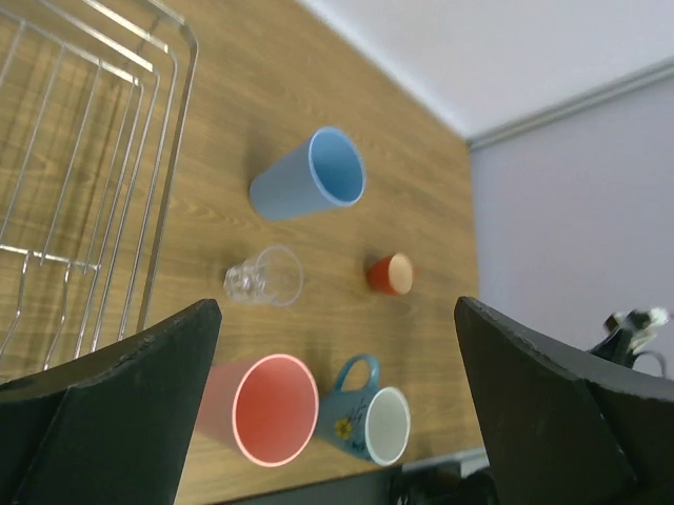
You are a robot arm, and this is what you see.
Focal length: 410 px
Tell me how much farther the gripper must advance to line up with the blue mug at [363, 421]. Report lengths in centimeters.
6 cm.
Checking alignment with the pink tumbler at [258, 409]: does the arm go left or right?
Left.
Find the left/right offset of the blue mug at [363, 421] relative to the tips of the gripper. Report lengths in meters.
Right 0.03 m.
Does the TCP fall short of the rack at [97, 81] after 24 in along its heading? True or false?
False.
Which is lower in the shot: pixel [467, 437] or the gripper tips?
Pixel [467, 437].
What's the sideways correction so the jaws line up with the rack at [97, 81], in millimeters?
Left 240 mm.
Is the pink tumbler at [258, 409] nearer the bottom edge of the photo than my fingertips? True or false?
True.
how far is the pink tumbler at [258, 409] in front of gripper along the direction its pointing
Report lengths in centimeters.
6 cm.
